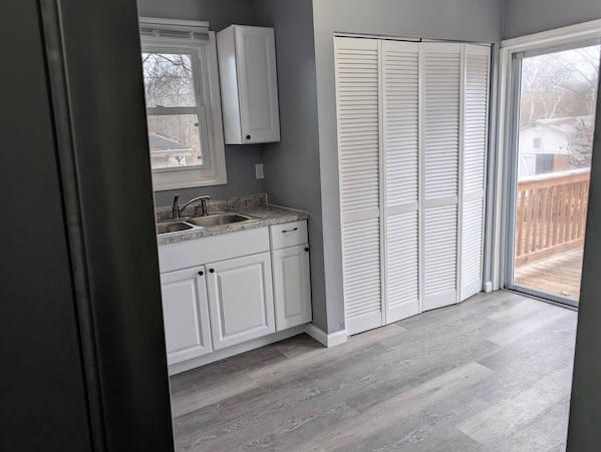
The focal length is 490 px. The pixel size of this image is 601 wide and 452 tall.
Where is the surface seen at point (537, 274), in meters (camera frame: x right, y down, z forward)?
(2.08, 0.42, 4.25)

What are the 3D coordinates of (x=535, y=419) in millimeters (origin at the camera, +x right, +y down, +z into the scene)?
(1194, 985, 2450)

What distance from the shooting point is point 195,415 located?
265 cm

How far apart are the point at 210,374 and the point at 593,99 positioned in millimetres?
3322

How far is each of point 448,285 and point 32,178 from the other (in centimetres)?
389

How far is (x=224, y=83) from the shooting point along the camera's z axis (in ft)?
11.5

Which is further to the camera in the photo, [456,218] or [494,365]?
[456,218]

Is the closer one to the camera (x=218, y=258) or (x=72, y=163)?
(x=72, y=163)

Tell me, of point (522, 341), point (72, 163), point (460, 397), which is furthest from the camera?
point (522, 341)

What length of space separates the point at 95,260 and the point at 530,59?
4217 mm

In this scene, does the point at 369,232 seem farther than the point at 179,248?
Yes

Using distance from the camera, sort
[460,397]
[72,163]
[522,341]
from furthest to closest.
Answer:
[522,341] → [460,397] → [72,163]

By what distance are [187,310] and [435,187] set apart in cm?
208

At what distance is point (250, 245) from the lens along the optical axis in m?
3.20

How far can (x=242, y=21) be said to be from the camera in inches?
142

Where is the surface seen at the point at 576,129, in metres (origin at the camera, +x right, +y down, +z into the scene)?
(2.10, -0.73, 3.69)

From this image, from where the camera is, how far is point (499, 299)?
4.15 m

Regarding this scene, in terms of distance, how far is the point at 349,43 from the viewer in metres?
3.20

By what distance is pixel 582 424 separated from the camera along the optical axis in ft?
2.24

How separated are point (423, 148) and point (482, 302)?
1445mm

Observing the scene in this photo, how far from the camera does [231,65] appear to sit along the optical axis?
3371mm

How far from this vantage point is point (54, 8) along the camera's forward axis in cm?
45

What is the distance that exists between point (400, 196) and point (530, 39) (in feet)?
5.22
